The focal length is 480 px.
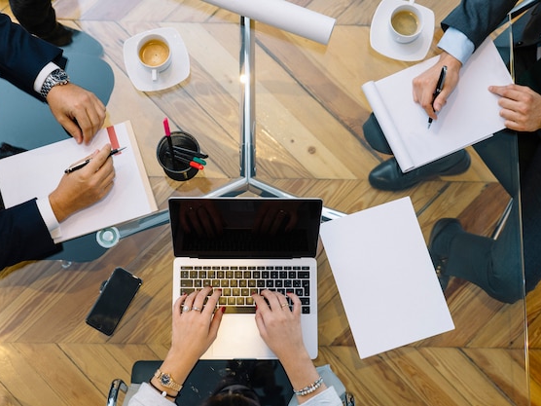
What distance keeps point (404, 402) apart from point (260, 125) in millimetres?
779

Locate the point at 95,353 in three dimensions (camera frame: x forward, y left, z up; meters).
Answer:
(1.15, 0.42, -0.36)

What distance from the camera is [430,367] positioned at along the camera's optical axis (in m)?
1.18

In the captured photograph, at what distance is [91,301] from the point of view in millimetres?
1167

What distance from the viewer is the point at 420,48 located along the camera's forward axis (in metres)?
1.26

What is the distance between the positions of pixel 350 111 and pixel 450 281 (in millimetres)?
497

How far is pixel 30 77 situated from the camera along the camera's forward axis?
3.96 feet

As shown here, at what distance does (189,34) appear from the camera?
1.26 meters

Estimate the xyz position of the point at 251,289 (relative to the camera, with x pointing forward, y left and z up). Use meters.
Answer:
(1.14, 0.05, -0.21)

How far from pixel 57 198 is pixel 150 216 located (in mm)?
216

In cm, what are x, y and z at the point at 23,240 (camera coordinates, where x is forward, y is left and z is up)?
(112, 58, -9)

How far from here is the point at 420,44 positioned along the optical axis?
1258mm

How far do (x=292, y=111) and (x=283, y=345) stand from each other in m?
0.58

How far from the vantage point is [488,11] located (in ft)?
3.97

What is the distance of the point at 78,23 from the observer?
4.19 ft

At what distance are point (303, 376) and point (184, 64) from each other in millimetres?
811

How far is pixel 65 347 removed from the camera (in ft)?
3.77

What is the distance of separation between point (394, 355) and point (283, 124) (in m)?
0.64
